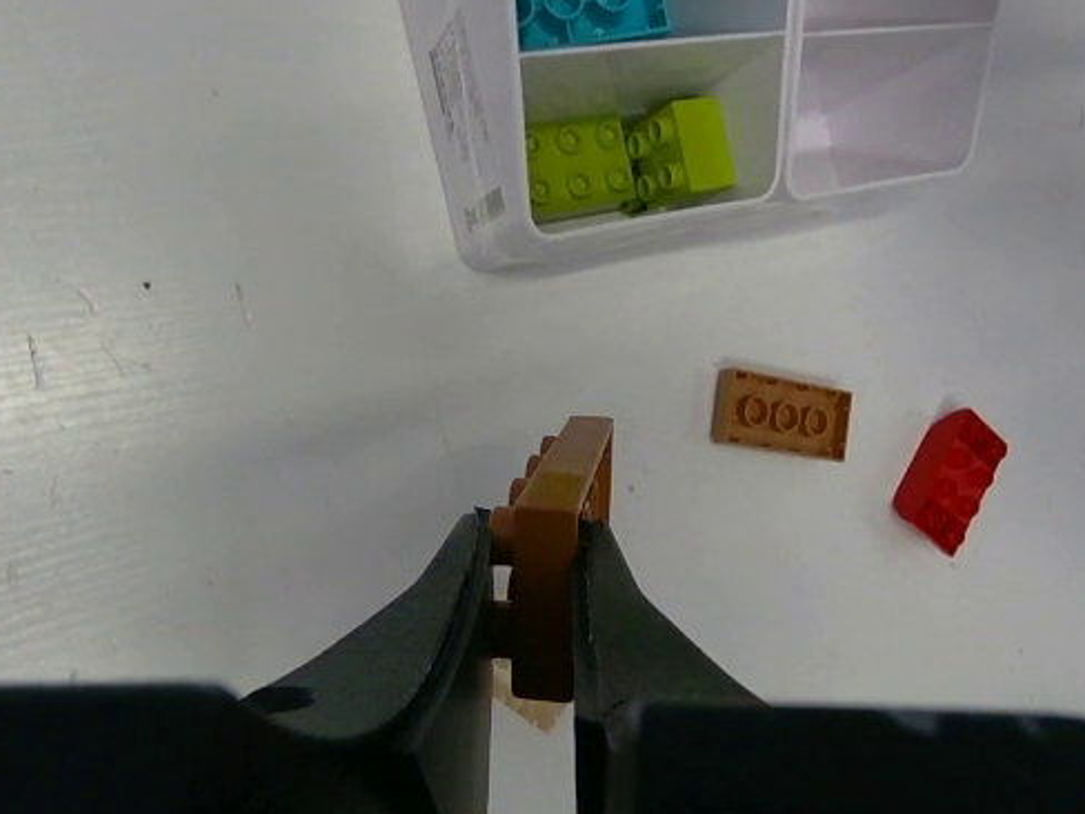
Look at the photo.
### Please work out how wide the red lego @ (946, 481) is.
~36 mm

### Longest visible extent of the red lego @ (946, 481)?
~60 mm

